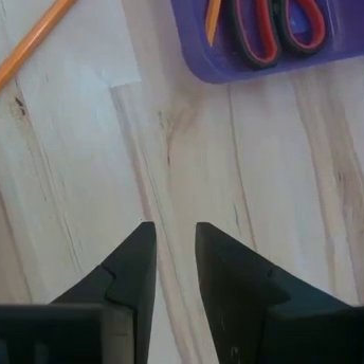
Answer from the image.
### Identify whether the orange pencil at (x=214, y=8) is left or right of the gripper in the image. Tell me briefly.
The orange pencil at (x=214, y=8) lies to the gripper's right.

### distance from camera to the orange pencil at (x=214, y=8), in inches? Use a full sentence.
The orange pencil at (x=214, y=8) lies at roughly 8.4 in from the camera.

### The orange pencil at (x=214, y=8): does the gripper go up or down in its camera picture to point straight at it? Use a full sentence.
As shown by the wrist cam, the gripper reaches the orange pencil at (x=214, y=8) in aim by moving up.

